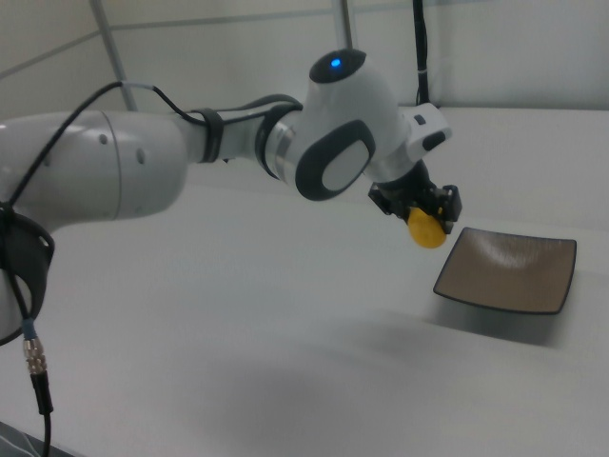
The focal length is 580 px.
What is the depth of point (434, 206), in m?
0.860
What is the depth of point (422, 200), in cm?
84.3
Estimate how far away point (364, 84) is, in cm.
66.5
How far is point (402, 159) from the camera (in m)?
0.752
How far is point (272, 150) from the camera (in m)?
0.713
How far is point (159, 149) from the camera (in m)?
0.557
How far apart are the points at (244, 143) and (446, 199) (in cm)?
29.4
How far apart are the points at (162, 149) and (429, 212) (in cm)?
44.1
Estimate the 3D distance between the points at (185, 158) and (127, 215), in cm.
8.2
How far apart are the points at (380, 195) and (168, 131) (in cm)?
40.8
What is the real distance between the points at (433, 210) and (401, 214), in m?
0.066
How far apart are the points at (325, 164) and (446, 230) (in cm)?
30.7
